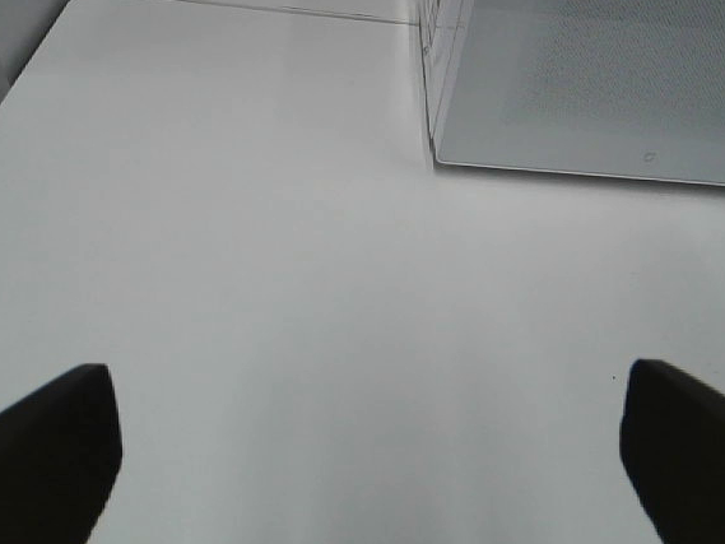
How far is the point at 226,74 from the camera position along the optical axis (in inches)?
21.31

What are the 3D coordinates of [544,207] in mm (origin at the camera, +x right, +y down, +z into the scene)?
(131, -47, 448)

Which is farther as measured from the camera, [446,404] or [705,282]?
[705,282]

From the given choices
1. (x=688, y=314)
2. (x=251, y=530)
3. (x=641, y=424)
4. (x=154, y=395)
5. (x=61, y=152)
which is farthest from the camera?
(x=61, y=152)

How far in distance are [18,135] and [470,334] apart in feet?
1.18

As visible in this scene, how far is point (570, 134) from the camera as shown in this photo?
0.43 metres

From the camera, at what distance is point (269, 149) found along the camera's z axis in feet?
1.57

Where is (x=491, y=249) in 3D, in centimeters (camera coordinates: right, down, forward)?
(8.7, -1.6, 42.5)

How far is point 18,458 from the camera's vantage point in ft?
0.30

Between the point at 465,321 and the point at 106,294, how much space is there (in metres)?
0.22

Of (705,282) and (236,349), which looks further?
(705,282)

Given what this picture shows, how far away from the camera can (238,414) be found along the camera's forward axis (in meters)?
0.34

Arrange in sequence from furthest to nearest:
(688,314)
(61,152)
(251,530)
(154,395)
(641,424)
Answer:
(61,152) → (688,314) → (154,395) → (251,530) → (641,424)

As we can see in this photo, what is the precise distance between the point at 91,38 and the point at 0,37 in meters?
0.07

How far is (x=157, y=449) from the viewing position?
1.064ft

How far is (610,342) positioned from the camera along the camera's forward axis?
0.38 m

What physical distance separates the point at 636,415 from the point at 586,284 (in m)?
0.30

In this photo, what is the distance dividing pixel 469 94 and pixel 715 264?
19.9 cm

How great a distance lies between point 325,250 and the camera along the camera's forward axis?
16.39 inches

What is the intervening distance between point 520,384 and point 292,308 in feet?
0.46

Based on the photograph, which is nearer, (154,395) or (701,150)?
(154,395)

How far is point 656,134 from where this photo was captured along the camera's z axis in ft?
1.40

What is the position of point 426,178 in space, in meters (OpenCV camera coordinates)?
(0.048, -0.070, 0.470)
